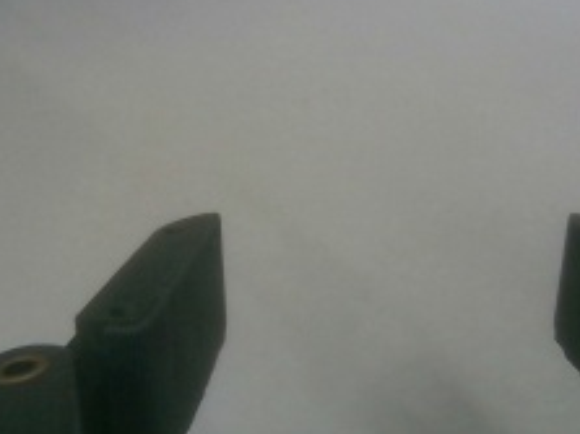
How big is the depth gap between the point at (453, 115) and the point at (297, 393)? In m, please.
Depth difference is 0.055 m.

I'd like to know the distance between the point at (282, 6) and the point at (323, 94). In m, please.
Best guess: 0.068 m.

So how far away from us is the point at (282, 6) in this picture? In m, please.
Depth: 0.257 m.

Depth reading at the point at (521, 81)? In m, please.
It's 0.203 m away.

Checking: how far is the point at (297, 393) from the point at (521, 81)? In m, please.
Roughly 0.141 m.

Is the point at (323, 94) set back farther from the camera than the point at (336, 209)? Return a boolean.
true

